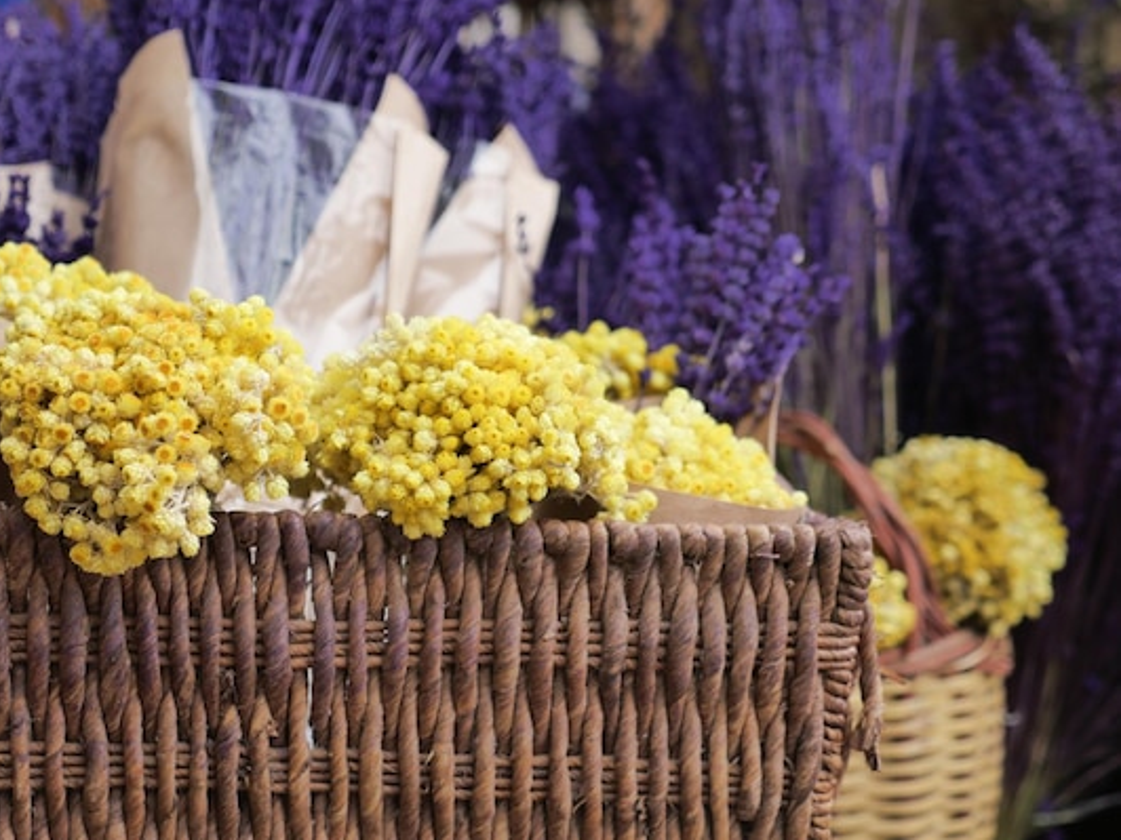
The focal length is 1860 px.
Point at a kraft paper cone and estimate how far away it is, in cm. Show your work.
Location: (367, 232)
Edge pixels: (312, 363), (420, 104)
Size in the image = sqrt((420 - 312)**2 + (363 - 104)**2) = 281 px
Physical size ~ 13.0 cm
Distance from the camera = focal length * physical size / size in the image = 1860 * 13.0 / 281 = 86.0 cm
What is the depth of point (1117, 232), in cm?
95.3
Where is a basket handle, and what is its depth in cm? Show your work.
Location: (875, 516)
Edge pixels: (801, 411), (949, 634)
Size in the image = sqrt((949 - 801)**2 + (634 - 411)**2) = 268 px
Physical size ~ 12.6 cm
Distance from the camera = focal length * physical size / size in the image = 1860 * 12.6 / 268 = 87.4 cm
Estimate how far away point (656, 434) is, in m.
0.74
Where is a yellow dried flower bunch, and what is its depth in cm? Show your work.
Location: (470, 422)
Edge pixels: (315, 409), (622, 438)
Size in the image = sqrt((622 - 315)**2 + (438 - 409)**2) = 308 px
Physical size ~ 11.0 cm
Distance from the camera = focal length * physical size / size in the image = 1860 * 11.0 / 308 = 66.4 cm
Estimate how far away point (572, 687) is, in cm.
67.9
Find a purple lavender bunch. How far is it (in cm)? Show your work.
Location: (702, 289)
Edge pixels: (569, 247), (812, 327)
Size in the image = sqrt((812 - 569)**2 + (327 - 247)**2) = 256 px
Physical size ~ 11.4 cm
Distance from the camera = focal length * physical size / size in the image = 1860 * 11.4 / 256 = 82.8 cm
